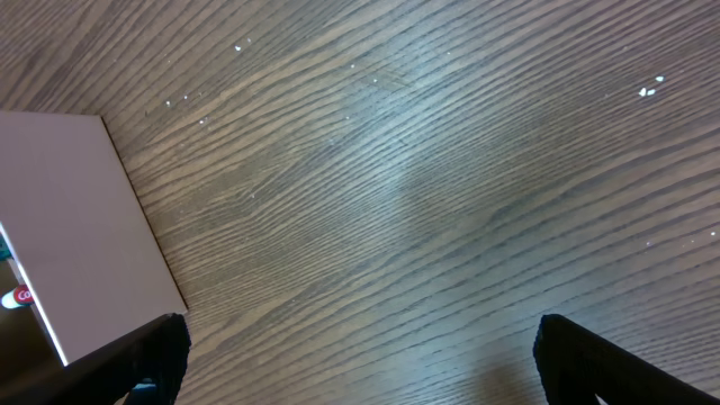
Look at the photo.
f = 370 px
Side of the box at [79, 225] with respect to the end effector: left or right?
left
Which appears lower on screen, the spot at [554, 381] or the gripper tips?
the spot at [554, 381]
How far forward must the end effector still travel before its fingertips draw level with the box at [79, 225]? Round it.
around 6 in
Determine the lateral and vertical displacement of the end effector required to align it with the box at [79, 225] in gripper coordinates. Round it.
left 8 in, down 2 in
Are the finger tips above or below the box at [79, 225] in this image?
below
